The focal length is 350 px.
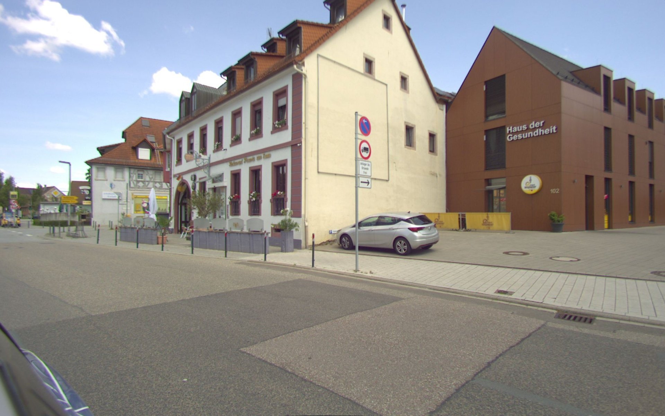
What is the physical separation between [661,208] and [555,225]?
1359cm

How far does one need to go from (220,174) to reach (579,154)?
64.7 ft

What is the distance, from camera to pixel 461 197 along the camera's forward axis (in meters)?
22.3

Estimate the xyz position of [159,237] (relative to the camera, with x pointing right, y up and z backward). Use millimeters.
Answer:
(-8716, -1563, -17920)

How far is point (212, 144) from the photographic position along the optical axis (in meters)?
21.6

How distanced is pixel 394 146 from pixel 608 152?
42.3 ft

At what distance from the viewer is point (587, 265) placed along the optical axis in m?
8.88

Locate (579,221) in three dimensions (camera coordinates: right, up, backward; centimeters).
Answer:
(1313, -75, -1802)

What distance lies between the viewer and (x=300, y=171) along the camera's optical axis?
48.6ft

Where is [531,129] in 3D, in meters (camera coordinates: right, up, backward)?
(10.90, 4.00, -18.46)

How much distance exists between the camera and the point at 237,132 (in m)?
19.1

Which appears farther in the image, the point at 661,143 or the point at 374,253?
the point at 661,143

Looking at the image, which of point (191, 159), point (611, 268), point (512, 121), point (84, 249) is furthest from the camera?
point (191, 159)

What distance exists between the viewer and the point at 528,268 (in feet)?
29.2

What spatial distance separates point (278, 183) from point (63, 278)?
976 centimetres

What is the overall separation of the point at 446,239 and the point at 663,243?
6.98 m

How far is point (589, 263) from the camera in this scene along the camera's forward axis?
29.8ft

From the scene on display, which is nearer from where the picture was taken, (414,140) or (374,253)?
(374,253)

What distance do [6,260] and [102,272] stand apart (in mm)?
4872

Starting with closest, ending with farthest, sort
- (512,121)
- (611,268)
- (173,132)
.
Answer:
(611,268) < (512,121) < (173,132)

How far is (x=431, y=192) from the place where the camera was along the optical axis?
21.8 metres

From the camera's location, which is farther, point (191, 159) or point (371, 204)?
point (191, 159)

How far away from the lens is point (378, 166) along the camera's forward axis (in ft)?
59.9
